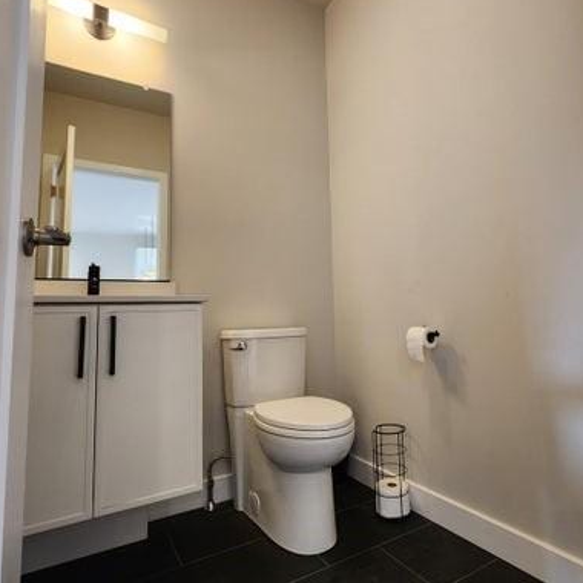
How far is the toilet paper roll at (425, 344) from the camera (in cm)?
154.2
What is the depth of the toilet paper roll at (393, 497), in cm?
160.7
